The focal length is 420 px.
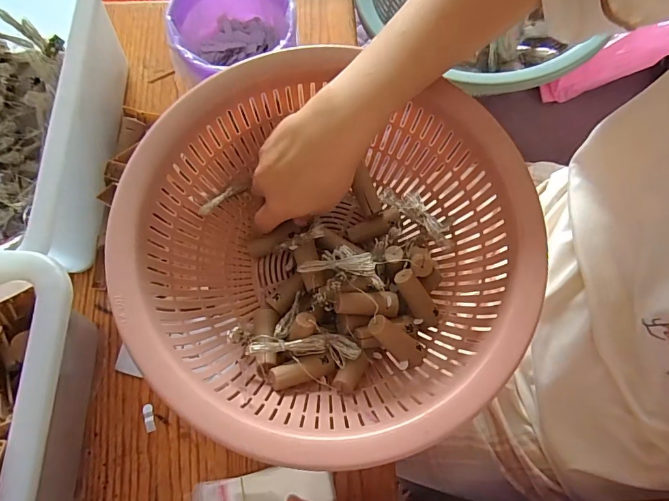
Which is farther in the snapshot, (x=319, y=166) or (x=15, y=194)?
(x=15, y=194)

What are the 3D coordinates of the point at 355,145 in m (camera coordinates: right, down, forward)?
(0.014, -0.069, 0.275)

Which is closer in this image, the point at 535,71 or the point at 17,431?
the point at 17,431

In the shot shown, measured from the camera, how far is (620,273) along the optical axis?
319mm

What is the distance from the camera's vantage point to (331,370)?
334 millimetres

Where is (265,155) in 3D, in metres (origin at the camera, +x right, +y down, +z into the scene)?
(-0.051, -0.069, 0.306)

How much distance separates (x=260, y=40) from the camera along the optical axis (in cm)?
42.1

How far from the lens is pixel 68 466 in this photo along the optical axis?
33.3cm

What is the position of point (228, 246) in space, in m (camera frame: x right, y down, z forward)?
(-0.095, -0.003, 0.375)

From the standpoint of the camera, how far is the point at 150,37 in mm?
447

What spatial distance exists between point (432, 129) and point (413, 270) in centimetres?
11.5

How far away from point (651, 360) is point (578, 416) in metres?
0.070

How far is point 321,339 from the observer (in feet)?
1.062

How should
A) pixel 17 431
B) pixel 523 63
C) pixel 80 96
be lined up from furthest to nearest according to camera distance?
1. pixel 523 63
2. pixel 80 96
3. pixel 17 431

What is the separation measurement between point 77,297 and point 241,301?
0.150m

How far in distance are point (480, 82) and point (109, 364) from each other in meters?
0.436

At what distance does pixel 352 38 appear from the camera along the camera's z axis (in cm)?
46.1

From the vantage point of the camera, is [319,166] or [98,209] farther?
[98,209]

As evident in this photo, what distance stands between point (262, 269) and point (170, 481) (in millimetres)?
188

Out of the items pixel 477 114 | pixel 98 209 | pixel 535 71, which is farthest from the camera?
pixel 535 71

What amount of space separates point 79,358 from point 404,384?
267mm

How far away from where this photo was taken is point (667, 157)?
0.913ft

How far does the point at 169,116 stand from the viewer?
298 mm
